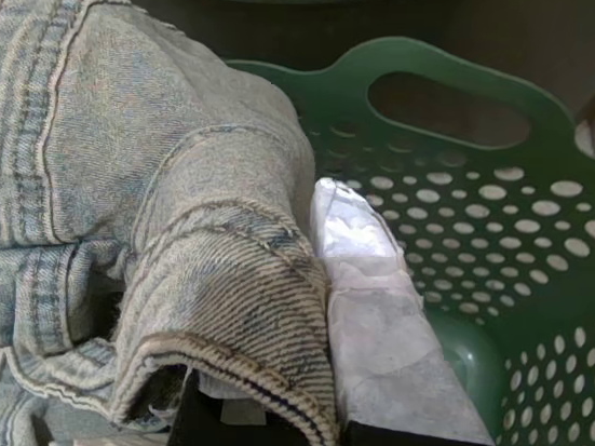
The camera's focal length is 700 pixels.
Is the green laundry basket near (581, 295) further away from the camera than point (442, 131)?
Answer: yes
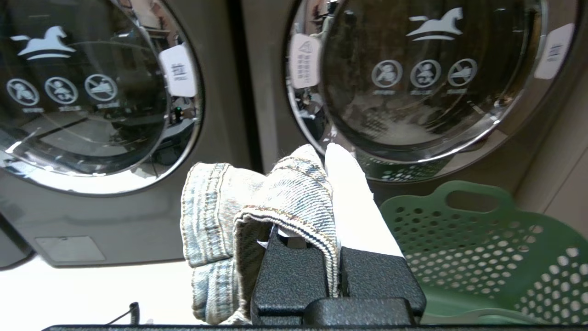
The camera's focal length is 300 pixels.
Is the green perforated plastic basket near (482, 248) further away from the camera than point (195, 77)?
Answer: yes
